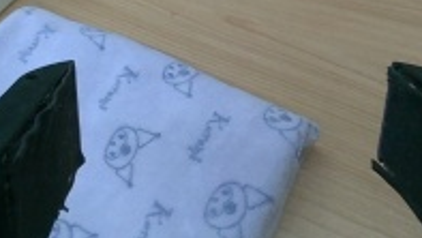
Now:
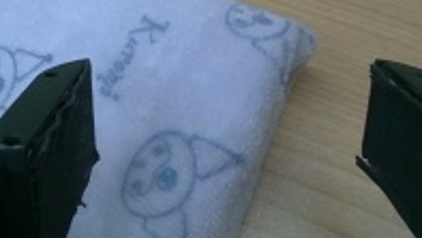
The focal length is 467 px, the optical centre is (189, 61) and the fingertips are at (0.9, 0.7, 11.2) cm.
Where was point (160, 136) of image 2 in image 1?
[226, 184]
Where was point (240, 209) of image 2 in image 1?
[270, 231]
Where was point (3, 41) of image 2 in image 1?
[128, 123]
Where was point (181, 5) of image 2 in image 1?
[236, 105]
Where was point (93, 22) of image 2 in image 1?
[184, 114]
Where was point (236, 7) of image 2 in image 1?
[270, 108]
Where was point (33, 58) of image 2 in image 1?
[148, 135]
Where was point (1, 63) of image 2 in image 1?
[128, 136]
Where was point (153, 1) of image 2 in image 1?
[220, 102]
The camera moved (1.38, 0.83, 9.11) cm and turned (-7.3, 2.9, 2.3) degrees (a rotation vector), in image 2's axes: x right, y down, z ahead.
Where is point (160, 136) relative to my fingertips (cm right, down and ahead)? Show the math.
Same point in image 1: (226, 184)
Lens distortion: small
Without the rotation = (226, 184) rotated by (7.3, -2.9, -2.3) degrees = (205, 121)
Shift in x = 205 − 160 = 45 px
Pixels from centre = 205 − 189 = 16 px
Depth = (focal length × move right − pixels from centre × move ahead) / shift = (467 × 1.38 − 16 × 9.11) / 45 = (644.46 − 145.76) / 45 = 498.7 / 45 = 11.1 cm
Right of the camera = (x − centre x) × depth / focal length = (160 − 189) × 11.1 / 467 = -0.7 cm
Down from the camera = (y − centre y) × depth / focal length = (136 − 61) × 11.1 / 467 = 1.8 cm
From the fingertips = (right, down, depth) − fingertips = (-0.7, 1.8, 11.1) − (0.9, 0.7, 11.2) = (-1.6, 1.1, -0.1) cm
Is that point where the fingertips would close? maybe
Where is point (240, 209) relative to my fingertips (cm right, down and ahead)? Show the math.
Same point in image 1: (270, 231)
Lens distortion: small
Without the rotation = (270, 231) rotated by (7.3, -2.9, -2.3) degrees = (249, 163)
Shift in y = 163 − 209 = -46 px
Pixels from centre = 163 − 61 = 102 px
Depth = (focal length × move down − pixels from centre × move ahead) / shift = (467 × 0.83 − 102 × 9.11) / (-46) = (387.61 − 929.22) / (-46) = -541.61 / (-46) = 11.8 cm
Right of the camera = (x − centre x) × depth / focal length = (240 − 189) × 11.8 / 467 = 1.3 cm
Down from the camera = (y − centre y) × depth / focal length = (209 − 61) × 11.8 / 467 = 3.7 cm
From the fingertips = (right, down, depth) − fingertips = (1.3, 3.7, 11.8) − (0.9, 0.7, 11.2) = (0.4, 3.0, 0.6) cm
Is that point where the fingertips would close? no
